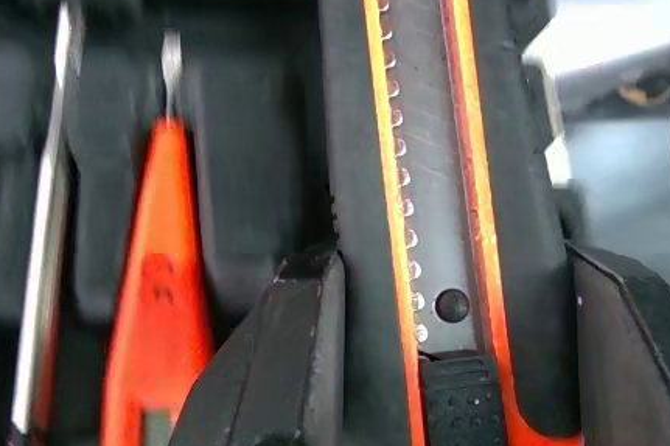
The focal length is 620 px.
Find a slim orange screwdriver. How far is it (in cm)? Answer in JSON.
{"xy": [160, 351], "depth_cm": 10.0}
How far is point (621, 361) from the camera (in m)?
0.077
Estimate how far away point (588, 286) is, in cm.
9.1
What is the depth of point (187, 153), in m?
0.113
